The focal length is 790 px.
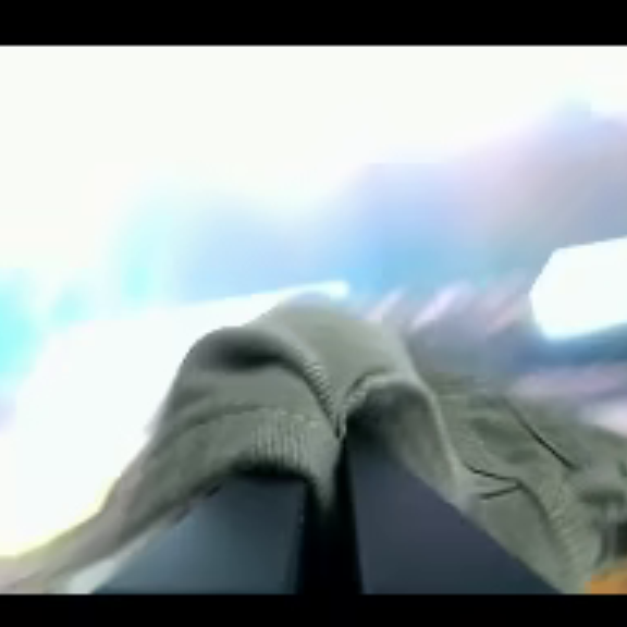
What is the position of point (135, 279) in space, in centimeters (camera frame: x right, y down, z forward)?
(-13.6, -2.6, 59.8)

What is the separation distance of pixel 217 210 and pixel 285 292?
0.088 meters

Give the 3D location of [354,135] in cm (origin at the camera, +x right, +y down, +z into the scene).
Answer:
(3.7, -16.1, 71.6)

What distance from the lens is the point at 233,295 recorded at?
2.039 ft

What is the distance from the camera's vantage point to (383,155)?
720 millimetres

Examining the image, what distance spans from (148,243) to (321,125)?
0.192m

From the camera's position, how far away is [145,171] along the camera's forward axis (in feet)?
2.117

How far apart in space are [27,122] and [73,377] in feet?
0.718

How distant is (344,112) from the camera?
709 mm

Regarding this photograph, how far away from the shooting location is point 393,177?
0.714m

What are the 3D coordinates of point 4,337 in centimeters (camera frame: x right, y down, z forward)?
(-21.5, 1.7, 54.5)

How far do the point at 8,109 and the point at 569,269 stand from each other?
51.6cm

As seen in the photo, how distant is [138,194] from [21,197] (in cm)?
8.9

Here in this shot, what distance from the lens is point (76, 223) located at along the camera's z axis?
0.601 metres

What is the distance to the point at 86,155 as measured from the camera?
2.067 feet

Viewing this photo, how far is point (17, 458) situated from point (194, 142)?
0.987 ft

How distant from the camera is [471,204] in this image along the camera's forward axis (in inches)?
28.91

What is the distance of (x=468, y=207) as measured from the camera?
0.732 m

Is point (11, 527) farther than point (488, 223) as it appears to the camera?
No
